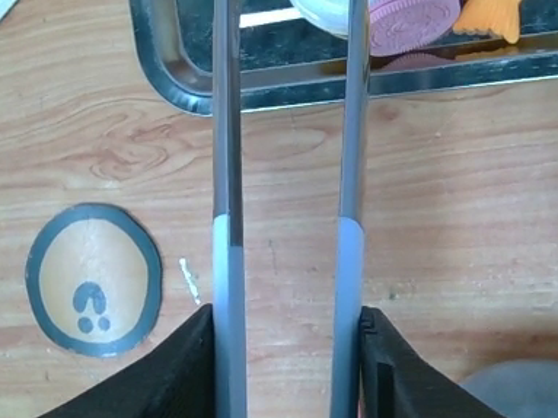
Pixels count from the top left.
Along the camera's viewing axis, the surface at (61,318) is 0.36 m out.
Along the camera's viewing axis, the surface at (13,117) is 0.35 m out.
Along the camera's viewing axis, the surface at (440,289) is 0.30 m out.
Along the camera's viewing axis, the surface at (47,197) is 0.35 m out.
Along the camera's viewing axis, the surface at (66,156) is 0.35 m out.
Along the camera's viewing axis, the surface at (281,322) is 0.33 m out.
